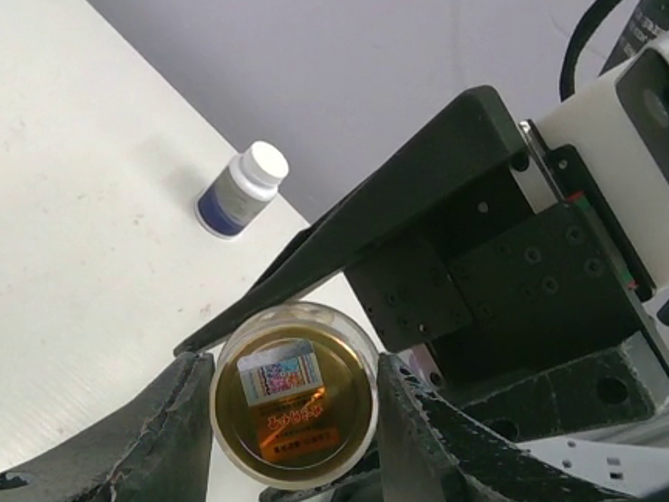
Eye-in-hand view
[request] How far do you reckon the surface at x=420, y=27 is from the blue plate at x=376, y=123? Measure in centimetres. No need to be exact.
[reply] not in view
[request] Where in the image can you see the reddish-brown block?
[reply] not visible
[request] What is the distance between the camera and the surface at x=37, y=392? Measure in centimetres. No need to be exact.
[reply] 37cm
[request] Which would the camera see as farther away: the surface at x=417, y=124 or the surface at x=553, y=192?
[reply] the surface at x=417, y=124
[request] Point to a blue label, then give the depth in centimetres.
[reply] x=239, y=191, 52cm
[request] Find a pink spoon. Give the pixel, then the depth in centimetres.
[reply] no pink spoon visible
